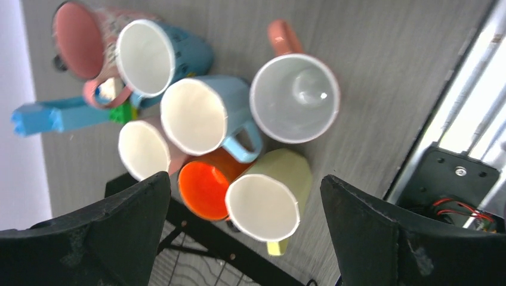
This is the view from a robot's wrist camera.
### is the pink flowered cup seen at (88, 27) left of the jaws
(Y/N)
Y.

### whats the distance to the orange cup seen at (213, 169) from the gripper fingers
Around 20.4 cm.

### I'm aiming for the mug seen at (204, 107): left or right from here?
Left.

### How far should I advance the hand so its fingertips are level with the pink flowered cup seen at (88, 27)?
Around 20.9 cm.

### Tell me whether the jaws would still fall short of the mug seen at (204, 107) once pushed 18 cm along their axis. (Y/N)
N.

